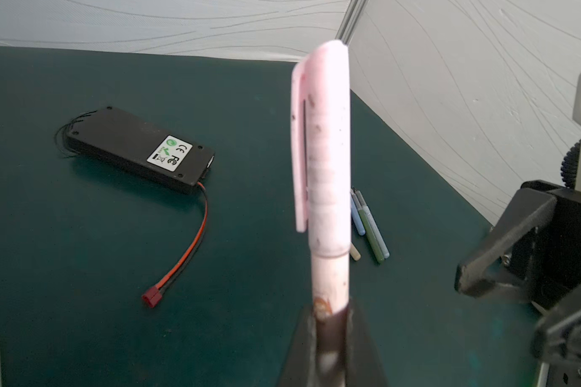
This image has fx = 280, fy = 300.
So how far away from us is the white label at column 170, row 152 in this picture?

approx. 34.4 centimeters

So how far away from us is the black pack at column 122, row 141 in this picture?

approx. 32.4 centimeters

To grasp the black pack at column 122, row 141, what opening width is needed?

approx. 6.5 centimeters

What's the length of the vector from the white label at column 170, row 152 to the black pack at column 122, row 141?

approx. 5.0 centimeters

